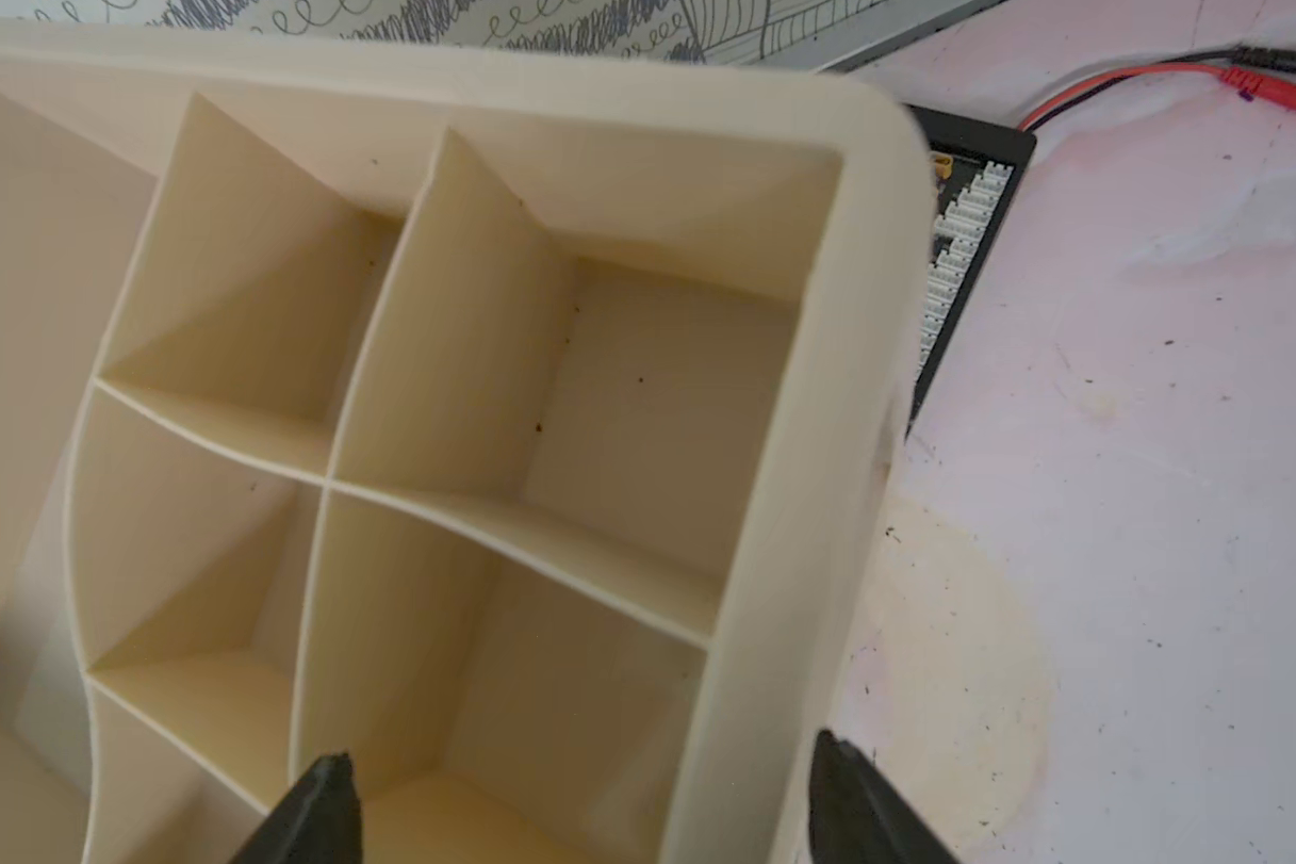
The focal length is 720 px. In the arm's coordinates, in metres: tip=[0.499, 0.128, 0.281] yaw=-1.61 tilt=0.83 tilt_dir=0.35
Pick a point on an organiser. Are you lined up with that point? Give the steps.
Organiser: pixel (370, 417)
Spot straight below the gripper: (799, 669)
Gap right in the picture ≈ -0.024 m
Gap up in the picture ≈ 0.045 m
Picture right, in the arm's axes = (cos(yaw), sin(yaw)) = (cos(-1.61), sin(-1.61)) = (-0.039, -0.999)
Picture up, in the arm's axes = (-sin(yaw), cos(yaw)) = (0.999, -0.039)
Move = gap right · picture right + gap up · picture up = -0.024 · (-0.039, -0.999) + 0.045 · (0.999, -0.039) = (0.046, 0.022) m
Goal = tip + move = (0.499, 0.128) + (0.046, 0.022) = (0.545, 0.150) m
Length of the move = √(0.046² + 0.022²) = 0.051 m
Lined up (within 0.02 m)? 0.051 ≥ 0.02, so no
